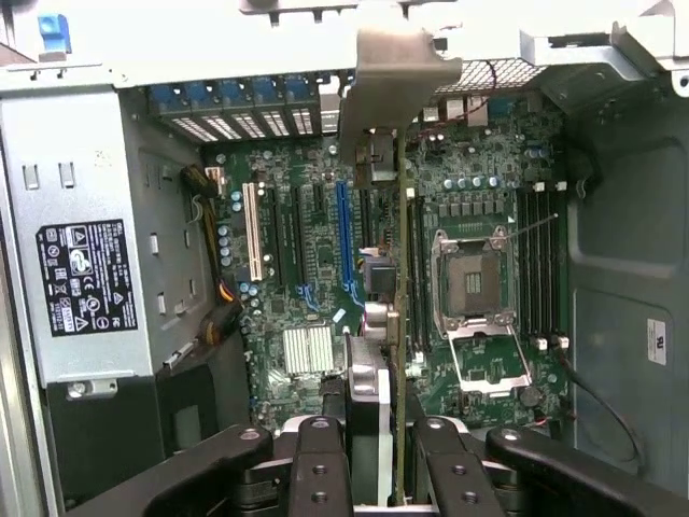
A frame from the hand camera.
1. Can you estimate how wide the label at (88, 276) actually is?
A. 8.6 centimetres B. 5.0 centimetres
B. 5.0 centimetres
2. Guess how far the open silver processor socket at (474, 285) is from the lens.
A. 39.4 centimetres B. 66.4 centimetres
A. 39.4 centimetres
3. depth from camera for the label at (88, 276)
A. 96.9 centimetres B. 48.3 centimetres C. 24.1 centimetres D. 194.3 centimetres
C. 24.1 centimetres
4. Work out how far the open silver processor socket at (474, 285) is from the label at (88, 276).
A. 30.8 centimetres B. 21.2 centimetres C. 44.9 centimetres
A. 30.8 centimetres
